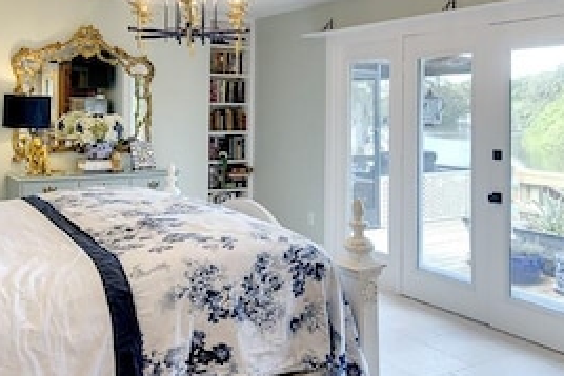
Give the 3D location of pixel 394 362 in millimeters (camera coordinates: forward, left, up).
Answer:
(3582, -630, -965)

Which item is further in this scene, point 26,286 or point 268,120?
point 268,120

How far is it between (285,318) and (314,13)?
3547mm

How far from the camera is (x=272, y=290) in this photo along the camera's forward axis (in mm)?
2450

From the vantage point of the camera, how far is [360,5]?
483cm

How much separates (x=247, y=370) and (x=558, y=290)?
2.26 metres

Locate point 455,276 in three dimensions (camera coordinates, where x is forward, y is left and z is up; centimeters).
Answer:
(438, -121, -59)

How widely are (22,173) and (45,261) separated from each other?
290cm

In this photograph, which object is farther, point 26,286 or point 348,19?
point 348,19

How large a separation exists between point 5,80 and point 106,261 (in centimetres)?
312

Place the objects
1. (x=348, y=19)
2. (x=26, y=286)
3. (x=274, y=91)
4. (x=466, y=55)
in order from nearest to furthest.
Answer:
(x=26, y=286), (x=466, y=55), (x=348, y=19), (x=274, y=91)

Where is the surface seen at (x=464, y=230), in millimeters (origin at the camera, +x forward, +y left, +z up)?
(4285, -1257, -268)

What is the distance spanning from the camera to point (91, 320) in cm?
204

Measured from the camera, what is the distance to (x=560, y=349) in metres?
3.75

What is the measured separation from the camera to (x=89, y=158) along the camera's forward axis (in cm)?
510

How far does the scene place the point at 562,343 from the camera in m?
3.74

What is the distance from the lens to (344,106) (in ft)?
16.8

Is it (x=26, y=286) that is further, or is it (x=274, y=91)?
(x=274, y=91)

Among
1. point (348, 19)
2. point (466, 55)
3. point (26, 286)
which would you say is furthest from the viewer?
point (348, 19)

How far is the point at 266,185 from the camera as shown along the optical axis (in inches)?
242

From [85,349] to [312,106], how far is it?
375cm

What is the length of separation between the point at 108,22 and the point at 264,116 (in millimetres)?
1846

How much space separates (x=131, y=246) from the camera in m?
2.39
